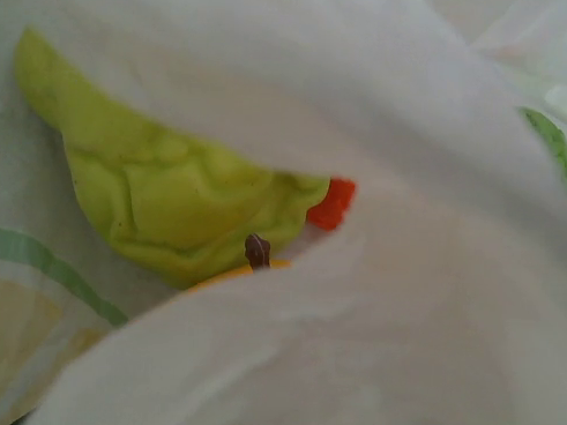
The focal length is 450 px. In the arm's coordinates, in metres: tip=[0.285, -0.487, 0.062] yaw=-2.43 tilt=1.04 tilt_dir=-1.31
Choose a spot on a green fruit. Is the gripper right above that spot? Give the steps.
Green fruit: at (161, 193)
Spot straight below the gripper: (202, 396)
Gap right in the image ≈ -0.031 m
Gap up in the image ≈ 0.044 m
Image right, in the arm's axes = (cos(yaw), sin(yaw)) = (cos(-2.43), sin(-2.43)) = (-0.757, -0.653)
Image up, in the arm's axes = (-sin(yaw), cos(yaw)) = (0.653, -0.757)
Move = gap right × image right + gap up × image up = -0.031 × (-0.757, -0.653) + 0.044 × (0.653, -0.757) = (0.052, -0.013) m
New position = tip + move = (0.285, -0.487) + (0.052, -0.013) = (0.337, -0.500) m
Length of the move = √(0.052² + (-0.013)²) = 0.054 m
Lined up (within 0.02 m)? 0.054 ≥ 0.02, so no
